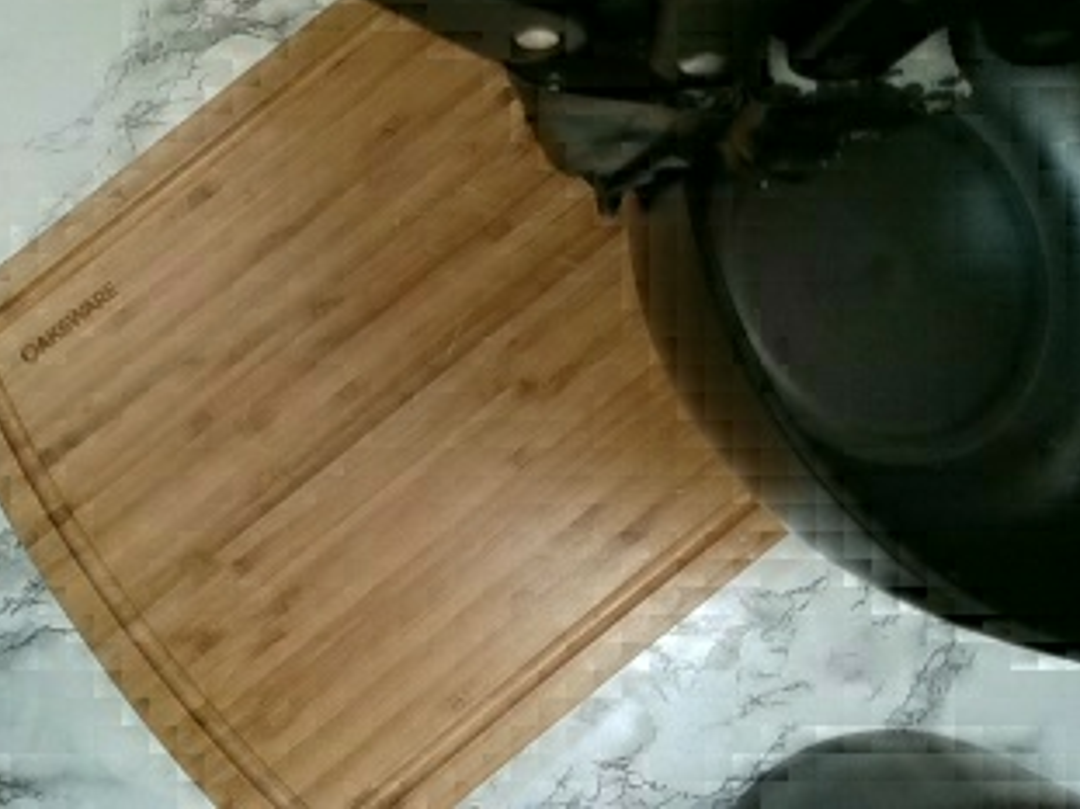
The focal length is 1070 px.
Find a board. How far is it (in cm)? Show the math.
Position in the image: (376, 505)
Opposite edges: (136, 160), (568, 707)
Apparent size = √((568 - 136)² + (707 - 160)²) = 697 px
Actual size ≈ 29.8 cm
Depth = focal length × actual size / apparent size = 1070 × 29.8 / 697 = 45.7 cm
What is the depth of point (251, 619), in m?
0.437
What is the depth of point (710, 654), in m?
0.431
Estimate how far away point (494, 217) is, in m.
0.457
